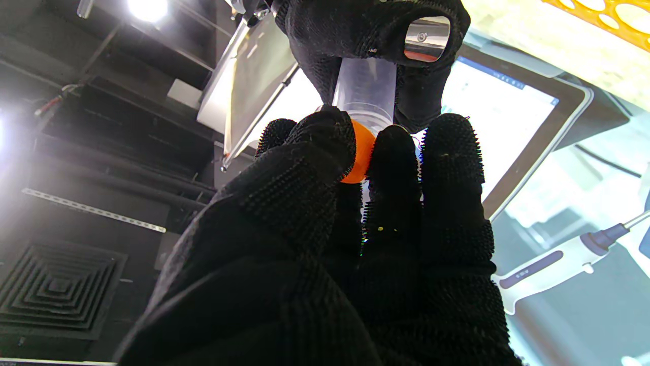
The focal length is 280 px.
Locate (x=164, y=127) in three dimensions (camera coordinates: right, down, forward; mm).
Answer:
(-2074, -714, 3636)

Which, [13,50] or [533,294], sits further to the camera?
[13,50]

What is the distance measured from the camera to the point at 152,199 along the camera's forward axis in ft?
9.42

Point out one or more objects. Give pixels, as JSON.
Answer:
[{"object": "clear tube", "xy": [367, 96]}, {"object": "orange cap", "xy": [359, 155]}]

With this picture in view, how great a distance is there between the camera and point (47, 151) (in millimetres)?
2495

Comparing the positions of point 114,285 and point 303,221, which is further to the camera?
point 114,285

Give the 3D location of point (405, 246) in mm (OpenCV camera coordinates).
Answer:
(35, 26, 115)

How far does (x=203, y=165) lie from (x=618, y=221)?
4.21m

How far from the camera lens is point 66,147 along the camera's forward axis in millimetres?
2582

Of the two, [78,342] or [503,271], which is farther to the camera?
[78,342]

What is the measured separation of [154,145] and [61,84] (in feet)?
3.54

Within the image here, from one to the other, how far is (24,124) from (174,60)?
221.6 centimetres

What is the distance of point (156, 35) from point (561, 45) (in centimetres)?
489.0

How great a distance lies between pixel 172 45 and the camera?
406.9 centimetres

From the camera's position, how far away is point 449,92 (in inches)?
32.27

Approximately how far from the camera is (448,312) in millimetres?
92

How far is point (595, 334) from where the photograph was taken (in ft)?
1.44

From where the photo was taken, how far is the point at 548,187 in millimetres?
556
